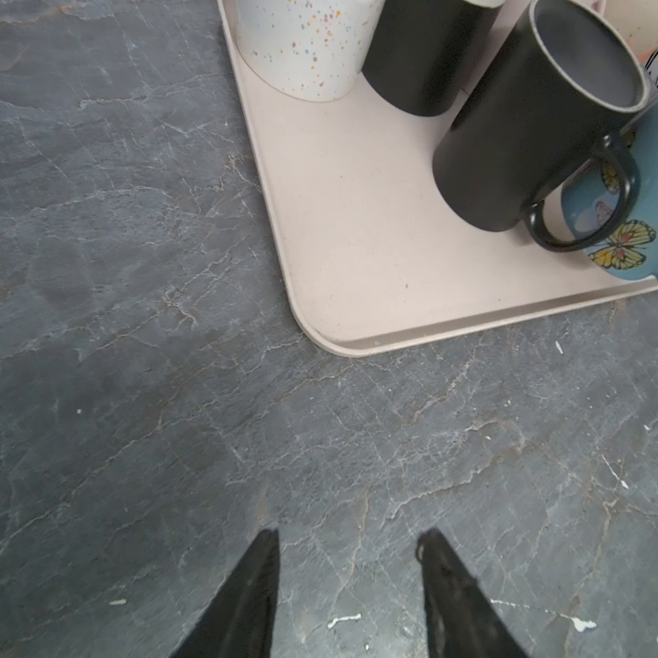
(1) Quick one: tapping the matte black cylindrical mug at 511,130 to move it nearer the white speckled mug at 301,51. right or left side, as seen in the image?
Solution: Right
(2) If a robot asked for the leftmost of the white speckled mug at 301,51 and the matte black cylindrical mug at 511,130 picked the white speckled mug at 301,51, did it make a mistake?
Solution: No
